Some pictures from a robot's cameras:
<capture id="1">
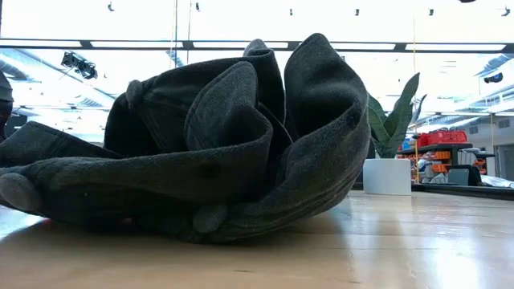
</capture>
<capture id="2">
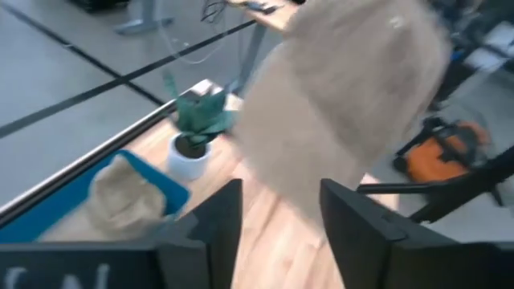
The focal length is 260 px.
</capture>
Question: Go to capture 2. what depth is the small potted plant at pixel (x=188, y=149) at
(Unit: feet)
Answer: 2.0 feet

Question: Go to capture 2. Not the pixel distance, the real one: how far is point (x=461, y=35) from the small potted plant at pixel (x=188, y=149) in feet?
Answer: 14.3 feet

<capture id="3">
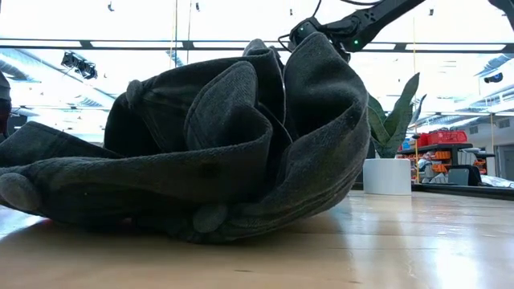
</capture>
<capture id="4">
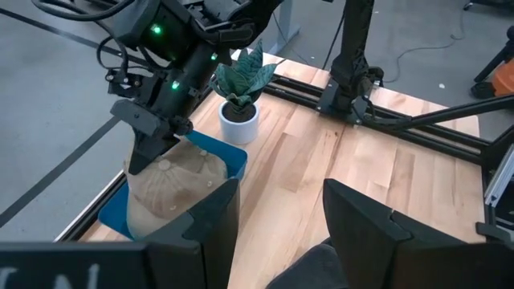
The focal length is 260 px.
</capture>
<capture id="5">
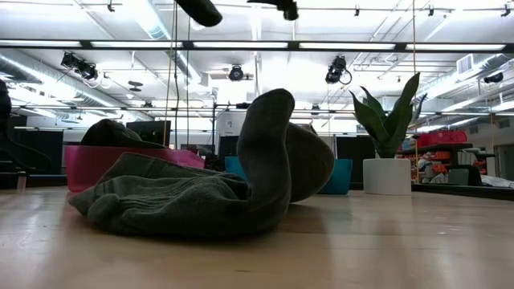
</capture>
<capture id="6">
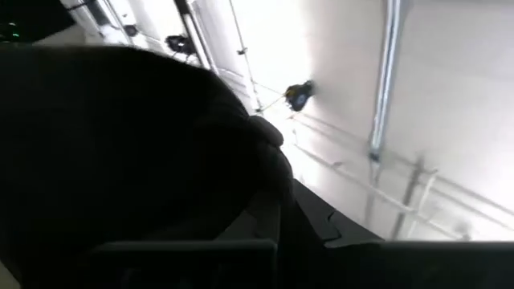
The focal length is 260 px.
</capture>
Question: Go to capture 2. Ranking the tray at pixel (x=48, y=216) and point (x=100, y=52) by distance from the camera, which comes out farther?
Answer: Point (x=100, y=52)

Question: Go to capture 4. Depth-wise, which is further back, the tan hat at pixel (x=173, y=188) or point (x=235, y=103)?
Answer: Point (x=235, y=103)

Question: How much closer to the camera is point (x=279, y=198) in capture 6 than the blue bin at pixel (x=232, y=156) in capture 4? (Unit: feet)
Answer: 1.6 feet

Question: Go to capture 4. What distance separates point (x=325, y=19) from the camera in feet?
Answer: 9.3 feet

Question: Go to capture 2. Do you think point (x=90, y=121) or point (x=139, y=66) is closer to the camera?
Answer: Point (x=90, y=121)

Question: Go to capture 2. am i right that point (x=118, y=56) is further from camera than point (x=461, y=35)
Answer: Nope

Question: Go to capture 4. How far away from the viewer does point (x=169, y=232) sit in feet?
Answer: 0.2 feet

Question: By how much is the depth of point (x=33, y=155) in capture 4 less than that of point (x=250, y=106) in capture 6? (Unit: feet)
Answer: 7.5 feet

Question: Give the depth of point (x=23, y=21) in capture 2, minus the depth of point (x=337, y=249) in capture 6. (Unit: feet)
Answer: 6.8 feet

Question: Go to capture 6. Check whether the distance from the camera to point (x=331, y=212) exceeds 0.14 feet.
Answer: Yep

